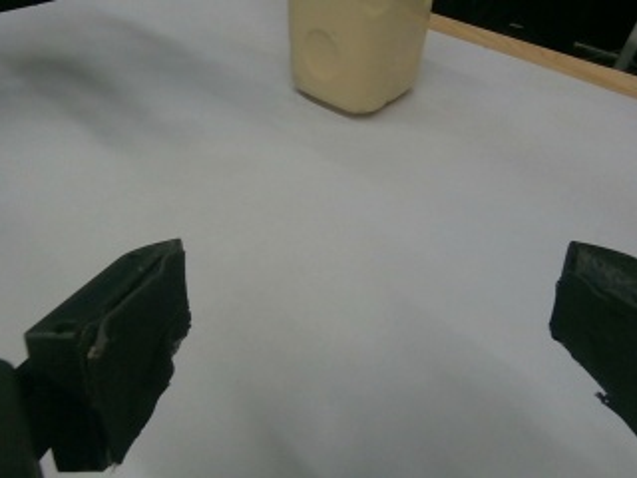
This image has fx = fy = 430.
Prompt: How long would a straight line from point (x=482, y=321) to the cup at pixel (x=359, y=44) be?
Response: 18.4 centimetres

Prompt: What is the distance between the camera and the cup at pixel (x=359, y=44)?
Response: 27.3 centimetres

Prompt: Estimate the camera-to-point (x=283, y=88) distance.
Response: 34.6 centimetres

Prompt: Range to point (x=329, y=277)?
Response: 21.6 centimetres

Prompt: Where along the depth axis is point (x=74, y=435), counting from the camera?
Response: 6.3 centimetres

